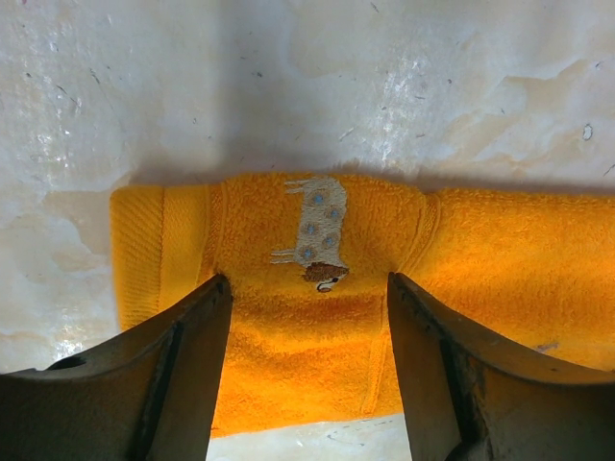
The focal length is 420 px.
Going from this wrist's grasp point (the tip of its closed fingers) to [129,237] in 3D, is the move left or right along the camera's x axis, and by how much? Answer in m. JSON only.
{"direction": "left", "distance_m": 0.057}

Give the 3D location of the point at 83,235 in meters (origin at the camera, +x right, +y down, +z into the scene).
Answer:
(-0.074, 0.002, 0.136)

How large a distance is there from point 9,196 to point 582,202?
19.9 cm

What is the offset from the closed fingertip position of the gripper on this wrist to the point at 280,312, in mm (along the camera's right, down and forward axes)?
(-10, 11, 6)

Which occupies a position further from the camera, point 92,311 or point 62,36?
point 92,311

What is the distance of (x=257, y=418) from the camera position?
0.18m

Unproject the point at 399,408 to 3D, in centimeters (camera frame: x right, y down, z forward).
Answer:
(4.4, 8.5, 19.7)

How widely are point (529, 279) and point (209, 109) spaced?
5.46 inches

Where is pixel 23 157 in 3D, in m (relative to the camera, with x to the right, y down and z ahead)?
(-0.084, -0.022, 0.121)

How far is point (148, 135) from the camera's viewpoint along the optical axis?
0.12 meters

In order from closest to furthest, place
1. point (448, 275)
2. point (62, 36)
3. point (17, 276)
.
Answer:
1. point (62, 36)
2. point (17, 276)
3. point (448, 275)

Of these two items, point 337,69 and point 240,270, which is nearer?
point 337,69

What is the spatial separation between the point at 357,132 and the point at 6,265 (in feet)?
0.41

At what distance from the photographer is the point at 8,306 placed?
0.14 m

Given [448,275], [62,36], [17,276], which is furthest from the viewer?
[448,275]

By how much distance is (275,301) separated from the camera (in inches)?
6.03

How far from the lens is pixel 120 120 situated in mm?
121

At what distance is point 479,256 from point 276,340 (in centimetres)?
8.4

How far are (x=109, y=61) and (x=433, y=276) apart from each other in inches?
5.12

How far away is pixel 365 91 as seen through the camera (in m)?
0.13

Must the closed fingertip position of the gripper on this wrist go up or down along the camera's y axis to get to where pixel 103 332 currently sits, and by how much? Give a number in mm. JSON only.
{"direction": "down", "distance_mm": 19}

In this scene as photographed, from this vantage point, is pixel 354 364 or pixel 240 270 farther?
pixel 354 364

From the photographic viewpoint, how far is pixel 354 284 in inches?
6.12

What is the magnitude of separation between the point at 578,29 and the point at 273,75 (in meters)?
0.10

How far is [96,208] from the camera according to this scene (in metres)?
0.13

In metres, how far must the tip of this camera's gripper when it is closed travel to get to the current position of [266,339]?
0.03

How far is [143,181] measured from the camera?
0.428 feet
